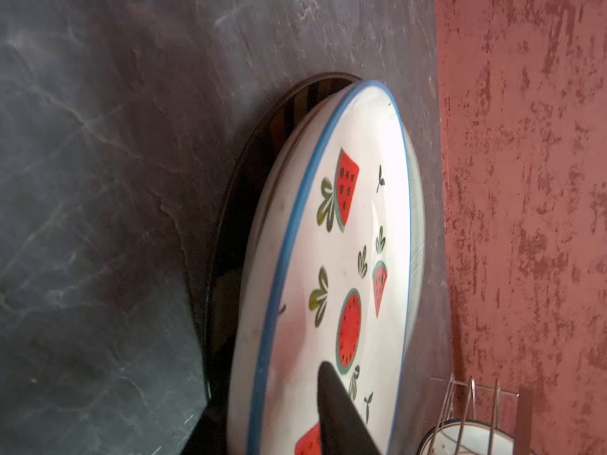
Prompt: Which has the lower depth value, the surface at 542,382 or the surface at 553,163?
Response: the surface at 553,163

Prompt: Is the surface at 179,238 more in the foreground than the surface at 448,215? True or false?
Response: true

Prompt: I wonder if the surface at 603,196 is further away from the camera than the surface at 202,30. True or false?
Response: true

